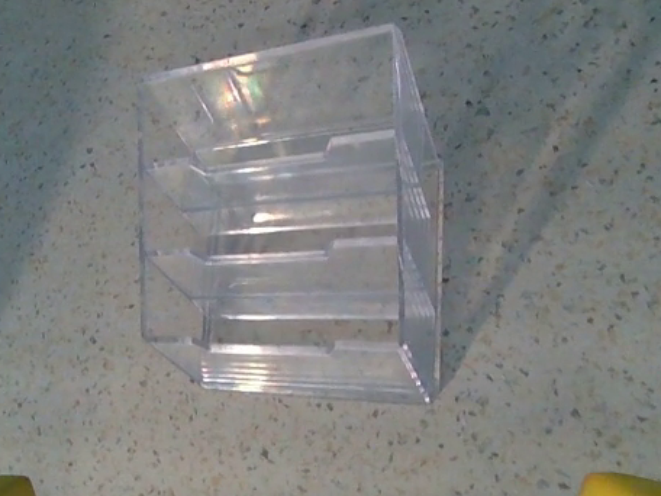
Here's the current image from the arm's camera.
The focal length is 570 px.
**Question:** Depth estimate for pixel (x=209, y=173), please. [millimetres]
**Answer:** 214 mm

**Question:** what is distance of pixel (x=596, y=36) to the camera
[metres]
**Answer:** 0.225 m

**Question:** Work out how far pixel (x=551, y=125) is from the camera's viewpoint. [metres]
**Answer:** 0.222 m

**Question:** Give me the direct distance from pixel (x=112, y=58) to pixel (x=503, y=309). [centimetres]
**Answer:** 25.1 cm

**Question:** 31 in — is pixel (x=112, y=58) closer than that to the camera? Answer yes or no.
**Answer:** yes

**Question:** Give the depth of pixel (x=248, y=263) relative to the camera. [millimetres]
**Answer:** 202 mm

